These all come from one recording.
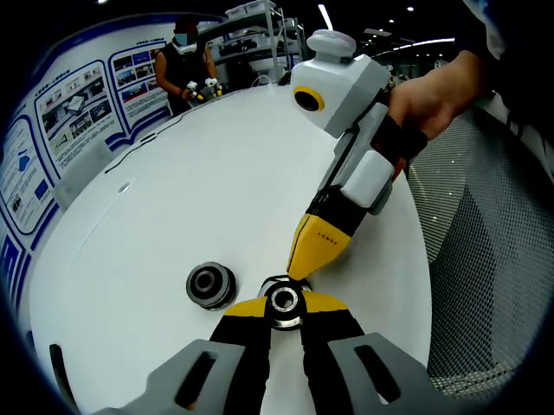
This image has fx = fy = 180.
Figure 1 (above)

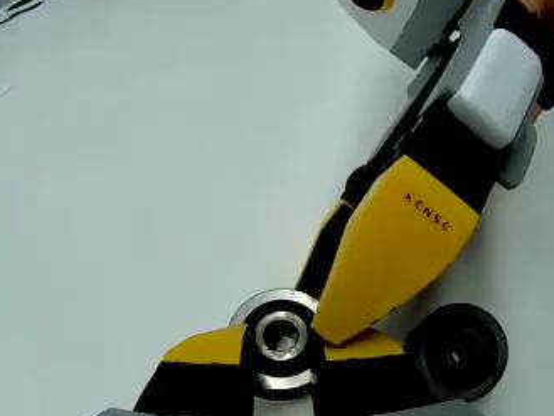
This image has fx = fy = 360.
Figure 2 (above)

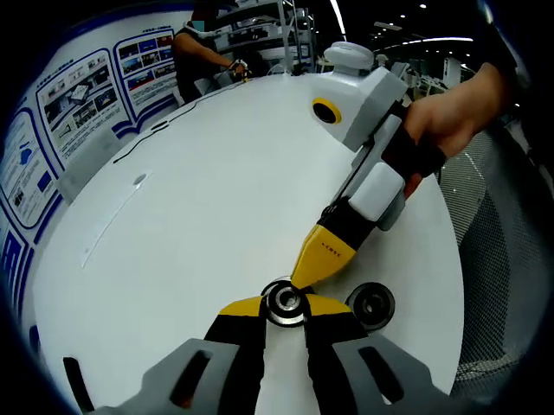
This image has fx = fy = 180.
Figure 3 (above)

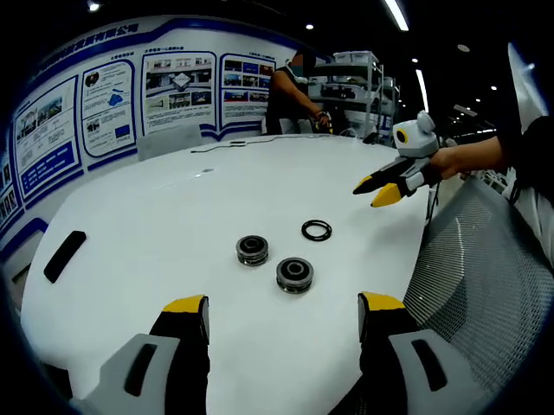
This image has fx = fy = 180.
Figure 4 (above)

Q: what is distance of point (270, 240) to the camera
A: approx. 27.4 cm
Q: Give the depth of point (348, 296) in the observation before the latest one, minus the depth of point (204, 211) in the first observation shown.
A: -8.7 cm
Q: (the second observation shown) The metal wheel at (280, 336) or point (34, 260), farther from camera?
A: point (34, 260)
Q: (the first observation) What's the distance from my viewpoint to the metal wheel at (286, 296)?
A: approx. 13.0 cm
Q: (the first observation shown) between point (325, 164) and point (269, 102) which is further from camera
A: point (269, 102)
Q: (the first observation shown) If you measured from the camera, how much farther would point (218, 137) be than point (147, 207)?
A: approx. 16.8 cm
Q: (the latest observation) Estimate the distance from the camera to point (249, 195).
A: approx. 40.4 cm
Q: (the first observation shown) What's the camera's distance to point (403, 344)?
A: approx. 9.1 cm
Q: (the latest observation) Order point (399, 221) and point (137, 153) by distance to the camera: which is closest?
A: point (399, 221)
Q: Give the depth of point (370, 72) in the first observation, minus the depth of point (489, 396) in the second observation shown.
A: -3.0 cm
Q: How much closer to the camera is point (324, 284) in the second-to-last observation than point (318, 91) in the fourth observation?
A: 216.2 cm
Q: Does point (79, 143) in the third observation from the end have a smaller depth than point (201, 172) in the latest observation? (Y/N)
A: Y
